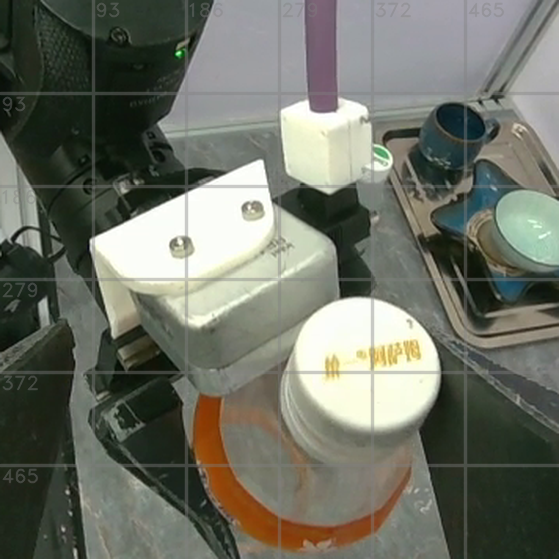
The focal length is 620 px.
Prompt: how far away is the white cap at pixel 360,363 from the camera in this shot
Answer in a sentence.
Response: Seen from the camera, the white cap at pixel 360,363 lies at a depth of 0.114 m.

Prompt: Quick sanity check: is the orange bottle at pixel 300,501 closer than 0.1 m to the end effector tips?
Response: Yes.

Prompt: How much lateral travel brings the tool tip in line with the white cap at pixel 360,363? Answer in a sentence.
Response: The left/right gap between the gripper fingers and the white cap at pixel 360,363 measures 0.023 m right.

